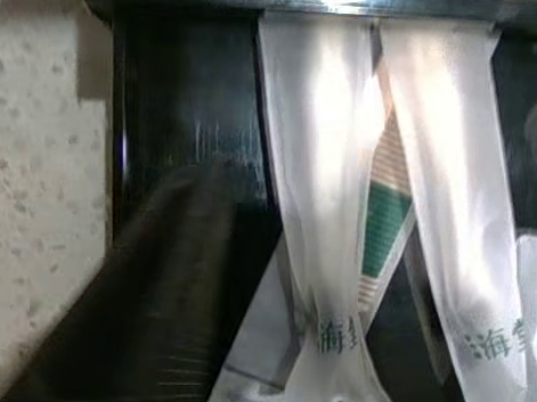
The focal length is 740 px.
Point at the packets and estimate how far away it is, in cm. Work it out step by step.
Location: (450, 257)
Endpoints: (419, 227), (513, 218)
Span in the image = sqrt((513 - 419)^2 + (227 - 218)^2) = 94 px
Physical span ≈ 3.0 cm
Depth = focal length * physical span / span in the image = 740 * 3.0 / 94 = 23.6 cm
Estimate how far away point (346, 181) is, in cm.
21.7
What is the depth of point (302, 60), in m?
0.21
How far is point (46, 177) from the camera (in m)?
0.23
